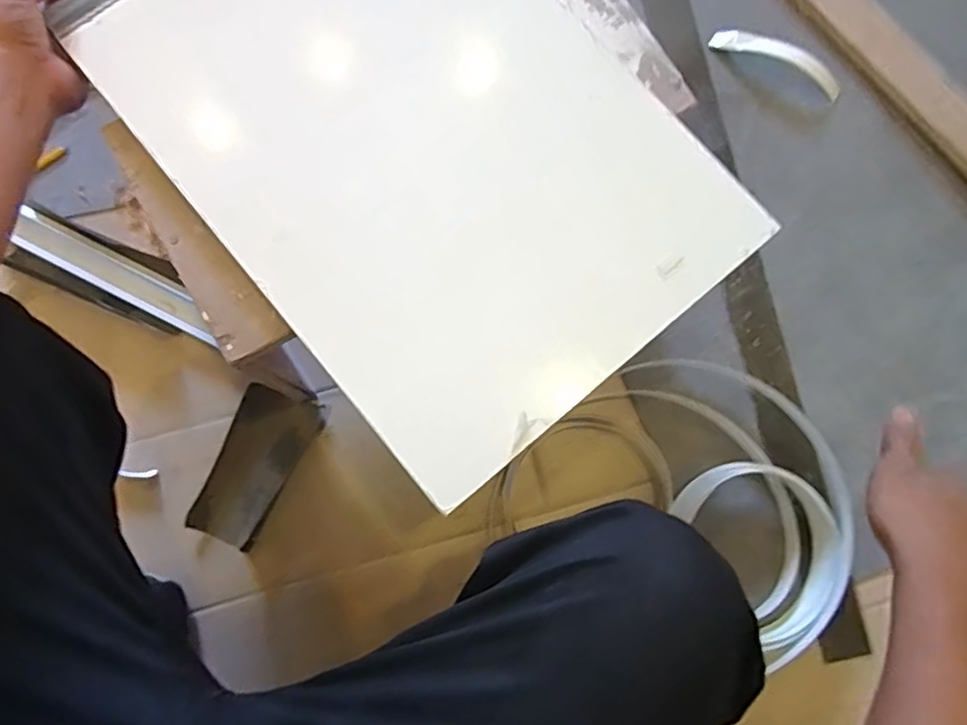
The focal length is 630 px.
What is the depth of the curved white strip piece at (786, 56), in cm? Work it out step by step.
Opposite edges: (713, 34), (840, 89)
Actual size: about 18.1 cm
Size in pixels = sqrt((840 - 713)^2 + (89 - 34)^2) = 138 px
Distance = focal length * actual size / size in pixels = 630 * 18.1 / 138 = 82.6 cm
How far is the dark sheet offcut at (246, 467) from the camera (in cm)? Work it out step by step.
Opposite edges: (290, 397), (221, 541)
Actual size: about 18.1 cm
Size in pixels = sqrt((290 - 221)^2 + (541 - 397)^2) = 160 px
Distance = focal length * actual size / size in pixels = 630 * 18.1 / 160 = 71.3 cm
